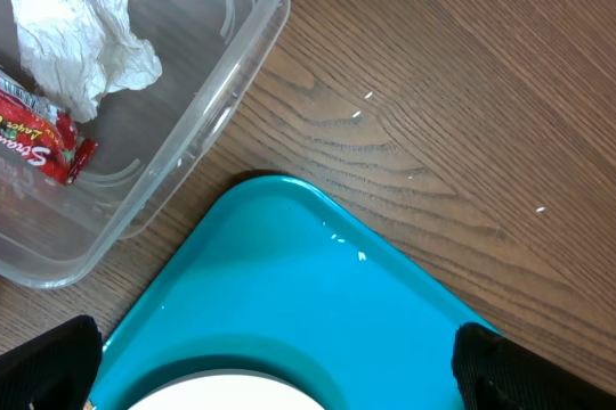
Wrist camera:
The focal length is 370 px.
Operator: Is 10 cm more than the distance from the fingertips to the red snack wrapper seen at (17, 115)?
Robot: no
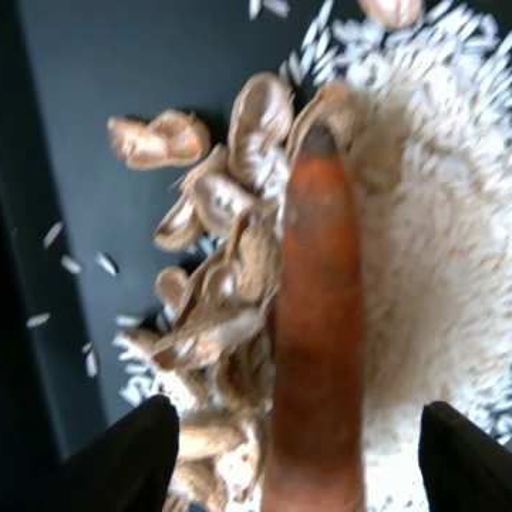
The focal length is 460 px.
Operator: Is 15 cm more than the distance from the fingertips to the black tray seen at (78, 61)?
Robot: yes
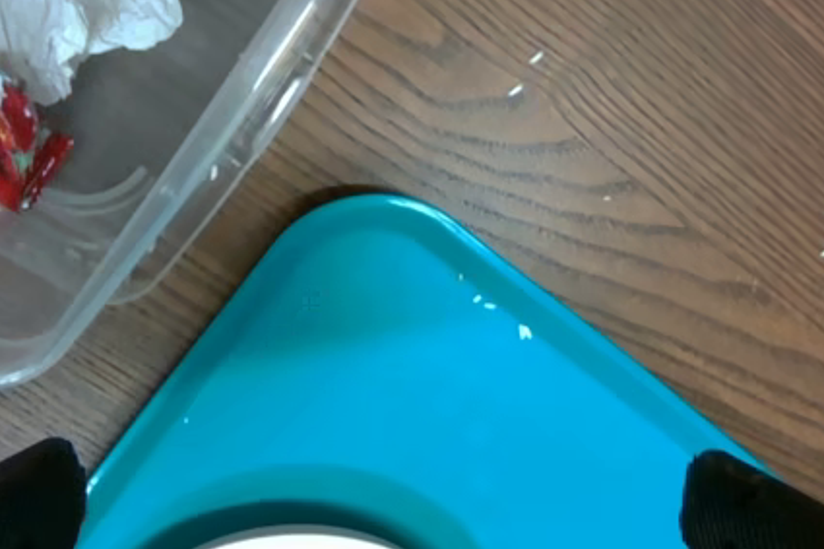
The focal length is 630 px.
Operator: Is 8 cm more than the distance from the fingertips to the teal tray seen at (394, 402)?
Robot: no
